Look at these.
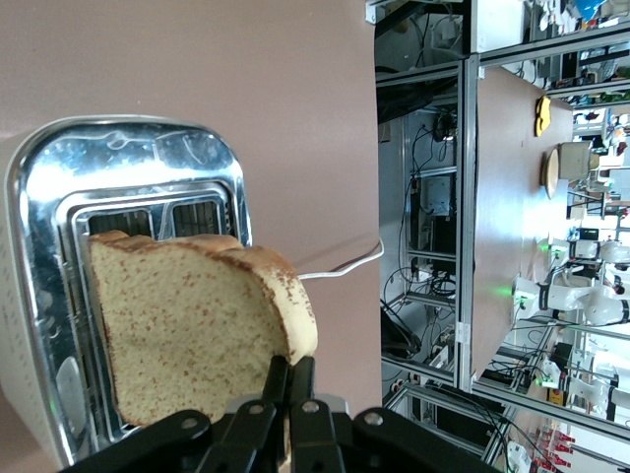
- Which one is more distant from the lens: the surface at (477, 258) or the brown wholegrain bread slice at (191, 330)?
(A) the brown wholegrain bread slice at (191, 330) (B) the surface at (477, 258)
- (B)
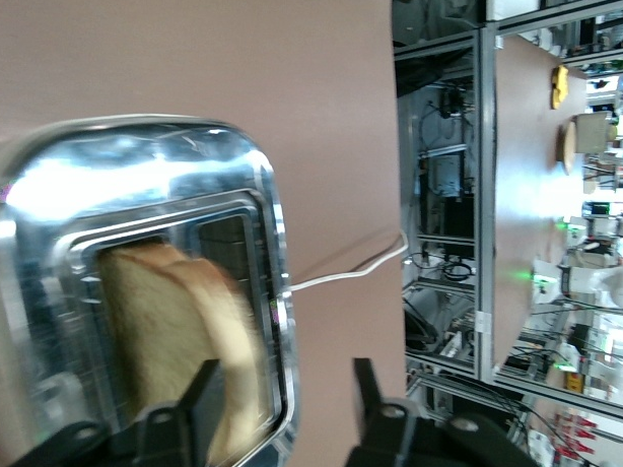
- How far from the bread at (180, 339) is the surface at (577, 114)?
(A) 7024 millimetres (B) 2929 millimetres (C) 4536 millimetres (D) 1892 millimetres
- (B)
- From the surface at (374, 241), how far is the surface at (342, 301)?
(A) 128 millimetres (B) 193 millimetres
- (A)
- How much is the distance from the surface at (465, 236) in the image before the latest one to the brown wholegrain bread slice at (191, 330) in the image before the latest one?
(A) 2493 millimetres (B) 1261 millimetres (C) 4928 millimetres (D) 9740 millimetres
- (B)
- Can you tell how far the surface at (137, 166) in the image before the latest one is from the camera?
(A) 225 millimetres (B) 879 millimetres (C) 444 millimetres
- (A)
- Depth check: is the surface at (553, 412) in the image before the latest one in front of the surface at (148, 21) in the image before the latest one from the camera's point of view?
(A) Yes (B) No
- (B)
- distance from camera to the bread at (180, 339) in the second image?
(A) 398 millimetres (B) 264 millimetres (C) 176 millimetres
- (C)
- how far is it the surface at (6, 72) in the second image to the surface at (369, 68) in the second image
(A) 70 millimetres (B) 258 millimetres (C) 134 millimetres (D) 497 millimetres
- (D)
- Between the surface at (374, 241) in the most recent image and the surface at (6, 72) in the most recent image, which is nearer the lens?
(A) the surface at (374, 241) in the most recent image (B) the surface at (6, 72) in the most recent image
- (B)
